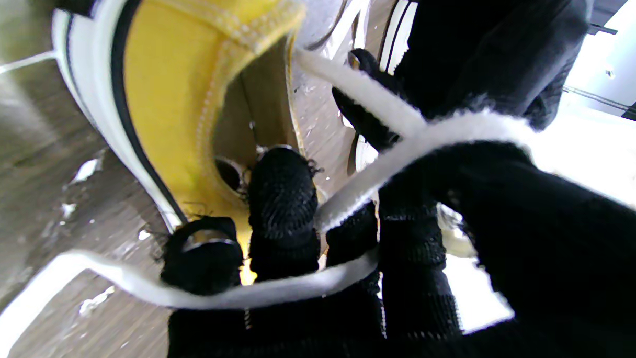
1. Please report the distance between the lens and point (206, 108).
~7.9 centimetres
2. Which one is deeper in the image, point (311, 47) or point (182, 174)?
point (311, 47)
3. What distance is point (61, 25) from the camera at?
~8.3 centimetres
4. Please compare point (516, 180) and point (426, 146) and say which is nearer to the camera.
point (516, 180)
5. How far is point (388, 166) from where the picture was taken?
~9.0 centimetres
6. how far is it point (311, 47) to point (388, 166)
~14.8 centimetres
